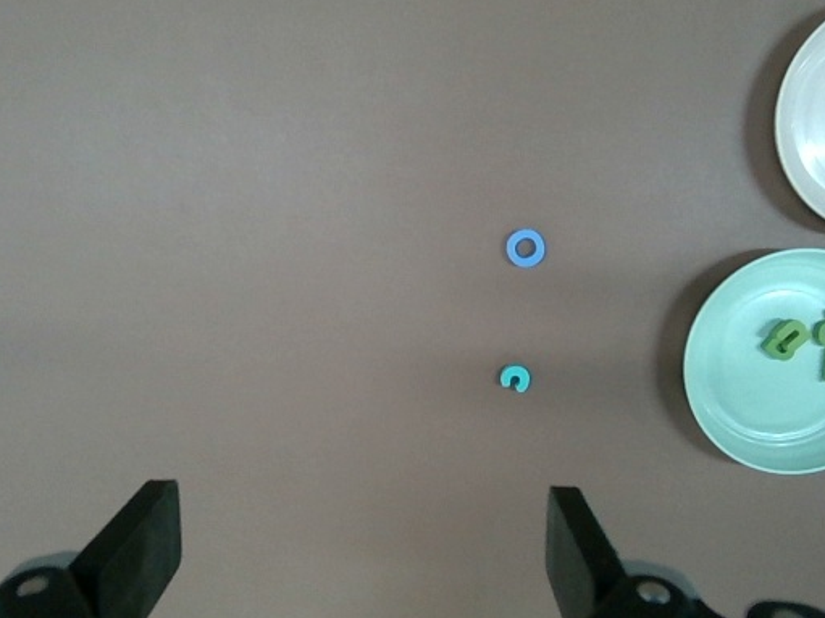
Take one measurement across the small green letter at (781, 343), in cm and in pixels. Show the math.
Real size ≈ 3.6 cm
Opposite edges: (771, 355), (800, 323)
Size in pixels = √((800 - 771)² + (355 - 323)²) = 43 px
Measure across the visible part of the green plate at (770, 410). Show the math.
Real size ≈ 19.7 cm
Opposite edges: (799, 250), (799, 473)
Size in pixels = 473 - 250 = 223 px
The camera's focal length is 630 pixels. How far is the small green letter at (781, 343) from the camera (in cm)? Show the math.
Depth = focal length · real size / size in pixels = 630 · 3.6 / 43 = 52.7 cm
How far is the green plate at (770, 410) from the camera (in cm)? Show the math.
Depth = focal length · real size / size in pixels = 630 · 19.7 / 223 = 55.7 cm
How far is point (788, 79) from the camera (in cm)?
51.3
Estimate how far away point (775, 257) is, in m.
0.519
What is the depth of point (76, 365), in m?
0.562
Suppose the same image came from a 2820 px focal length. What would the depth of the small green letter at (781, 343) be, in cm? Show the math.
Depth = focal length · real size / size in pixels = 2820 · 3.6 / 43 = 236.1 cm
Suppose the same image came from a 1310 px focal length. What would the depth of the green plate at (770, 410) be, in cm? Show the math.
Depth = focal length · real size / size in pixels = 1310 · 19.7 / 223 = 115.7 cm
